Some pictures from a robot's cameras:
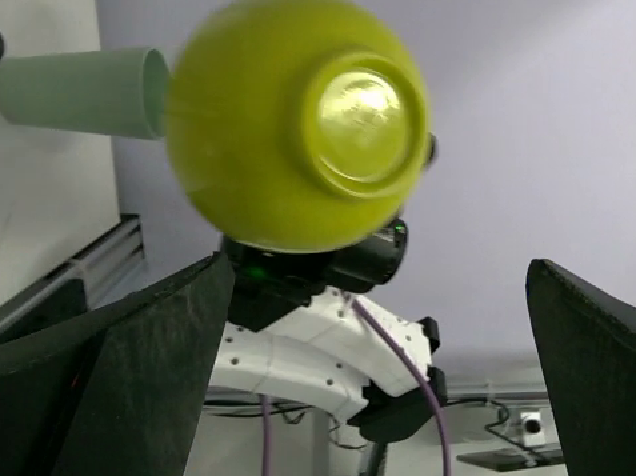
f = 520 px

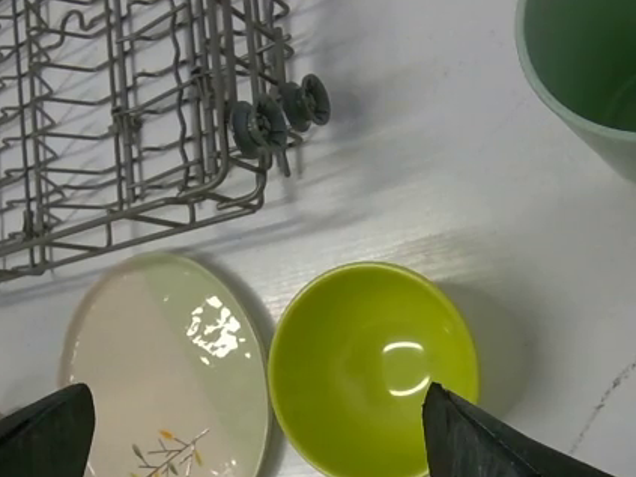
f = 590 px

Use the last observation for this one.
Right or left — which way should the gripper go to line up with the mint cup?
right
